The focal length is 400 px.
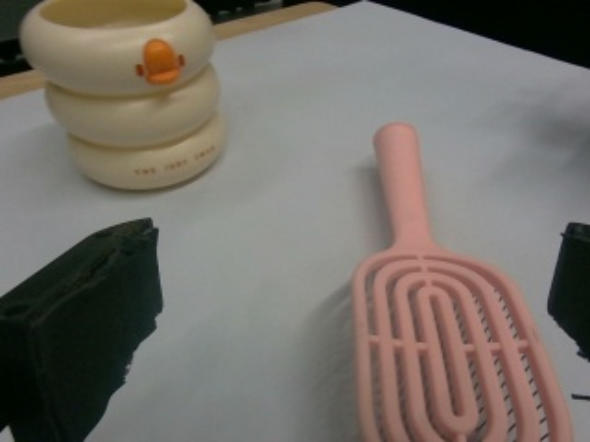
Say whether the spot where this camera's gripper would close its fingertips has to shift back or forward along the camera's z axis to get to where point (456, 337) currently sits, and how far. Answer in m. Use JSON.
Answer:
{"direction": "forward", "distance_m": 0.042}

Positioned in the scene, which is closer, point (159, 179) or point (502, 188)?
point (159, 179)

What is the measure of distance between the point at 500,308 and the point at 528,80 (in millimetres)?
352

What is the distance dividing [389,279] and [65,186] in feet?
0.710

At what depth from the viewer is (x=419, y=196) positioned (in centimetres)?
22.4

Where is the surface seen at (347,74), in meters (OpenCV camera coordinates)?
(0.054, -0.150, 0.406)

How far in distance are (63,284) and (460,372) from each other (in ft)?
0.438

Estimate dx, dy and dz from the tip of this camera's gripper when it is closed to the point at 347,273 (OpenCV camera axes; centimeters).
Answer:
(1.2, 2.2, 10.6)

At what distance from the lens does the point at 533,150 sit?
314 millimetres

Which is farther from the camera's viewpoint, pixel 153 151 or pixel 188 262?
pixel 153 151

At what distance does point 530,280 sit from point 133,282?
215 mm

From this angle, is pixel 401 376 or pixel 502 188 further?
pixel 502 188

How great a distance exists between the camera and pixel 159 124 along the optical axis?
0.756 feet

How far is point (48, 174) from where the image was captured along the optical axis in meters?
0.275

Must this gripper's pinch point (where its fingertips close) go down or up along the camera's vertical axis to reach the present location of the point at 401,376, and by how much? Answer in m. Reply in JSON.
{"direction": "down", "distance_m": 0.051}

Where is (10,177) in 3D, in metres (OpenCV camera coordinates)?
(-0.187, -0.029, 0.271)

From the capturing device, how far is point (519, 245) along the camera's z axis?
23.6 centimetres

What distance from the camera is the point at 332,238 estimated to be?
0.237 m

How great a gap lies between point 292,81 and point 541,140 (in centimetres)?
22.9

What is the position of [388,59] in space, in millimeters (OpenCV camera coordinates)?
(104, -179, 436)

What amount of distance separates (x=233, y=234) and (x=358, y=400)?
129mm

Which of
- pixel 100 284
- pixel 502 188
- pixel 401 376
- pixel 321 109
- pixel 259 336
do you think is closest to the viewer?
pixel 100 284

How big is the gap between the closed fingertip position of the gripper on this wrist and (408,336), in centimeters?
6.3

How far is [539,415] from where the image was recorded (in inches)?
5.25

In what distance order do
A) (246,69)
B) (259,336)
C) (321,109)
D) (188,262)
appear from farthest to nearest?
(246,69) → (321,109) → (188,262) → (259,336)

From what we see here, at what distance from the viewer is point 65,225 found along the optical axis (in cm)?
24.0

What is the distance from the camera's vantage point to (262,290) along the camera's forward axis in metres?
0.208
